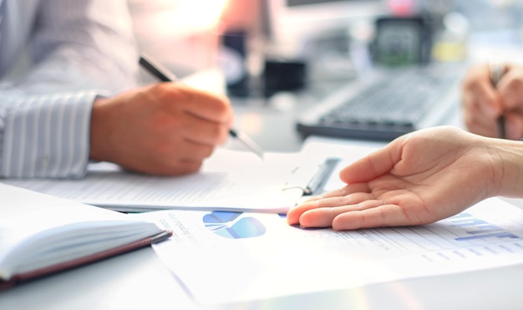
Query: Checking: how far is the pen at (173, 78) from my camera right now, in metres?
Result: It's roughly 0.823 metres from the lens.
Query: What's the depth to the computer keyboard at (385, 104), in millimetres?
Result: Around 993 millimetres.
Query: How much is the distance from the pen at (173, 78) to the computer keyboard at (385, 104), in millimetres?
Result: 277 millimetres or so.
